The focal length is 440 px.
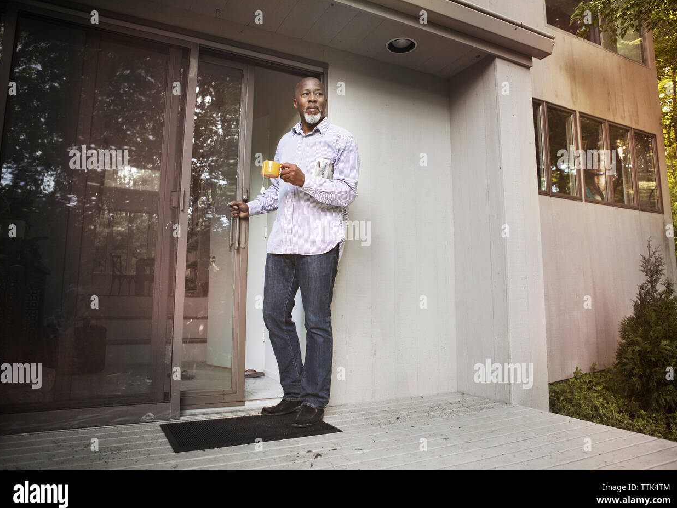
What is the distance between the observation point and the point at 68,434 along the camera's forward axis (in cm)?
212

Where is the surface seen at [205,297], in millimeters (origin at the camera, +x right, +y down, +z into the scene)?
(-817, 270, 2713)

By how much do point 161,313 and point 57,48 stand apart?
153 cm

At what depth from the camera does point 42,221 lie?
2.27 meters

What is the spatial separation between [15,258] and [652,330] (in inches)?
173

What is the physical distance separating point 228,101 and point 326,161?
841mm

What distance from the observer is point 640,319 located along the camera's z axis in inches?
152

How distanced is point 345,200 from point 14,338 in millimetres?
1809

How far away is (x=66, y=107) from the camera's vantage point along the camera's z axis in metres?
2.37

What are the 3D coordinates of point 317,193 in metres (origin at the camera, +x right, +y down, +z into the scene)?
(-0.11, -0.33, 2.42)

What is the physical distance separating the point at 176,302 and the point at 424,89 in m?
2.52

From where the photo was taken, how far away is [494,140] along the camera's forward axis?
3.29 metres

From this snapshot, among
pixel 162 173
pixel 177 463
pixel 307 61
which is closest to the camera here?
pixel 177 463

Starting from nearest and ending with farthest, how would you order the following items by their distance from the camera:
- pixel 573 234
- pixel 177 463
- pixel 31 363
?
pixel 177 463, pixel 31 363, pixel 573 234

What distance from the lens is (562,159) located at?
4638mm

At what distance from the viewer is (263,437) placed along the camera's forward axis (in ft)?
7.00

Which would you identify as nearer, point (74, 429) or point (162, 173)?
point (74, 429)

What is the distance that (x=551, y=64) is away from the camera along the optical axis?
15.3 ft

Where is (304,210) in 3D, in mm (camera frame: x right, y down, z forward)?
(-196, -252, 2568)

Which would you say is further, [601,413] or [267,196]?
[601,413]

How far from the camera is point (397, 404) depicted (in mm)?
2975

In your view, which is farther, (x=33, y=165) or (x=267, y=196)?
(x=267, y=196)

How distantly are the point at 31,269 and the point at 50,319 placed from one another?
0.27 m
